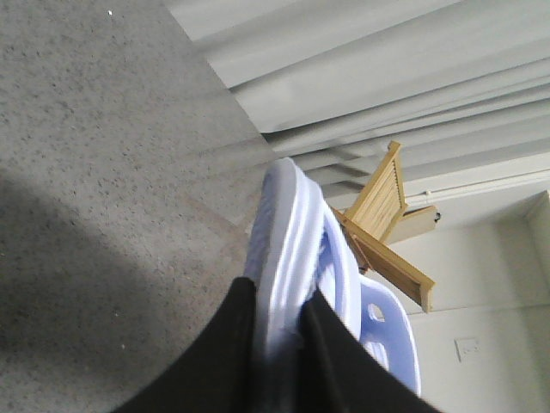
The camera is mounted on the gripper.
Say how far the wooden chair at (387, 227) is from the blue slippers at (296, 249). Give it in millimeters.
1191 mm
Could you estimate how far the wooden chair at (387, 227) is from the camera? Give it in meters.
1.249 m
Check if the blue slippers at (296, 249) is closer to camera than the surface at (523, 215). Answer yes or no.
yes
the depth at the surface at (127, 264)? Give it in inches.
14.9 in
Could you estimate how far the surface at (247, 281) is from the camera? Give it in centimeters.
10.8 cm
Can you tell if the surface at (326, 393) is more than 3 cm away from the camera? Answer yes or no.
yes
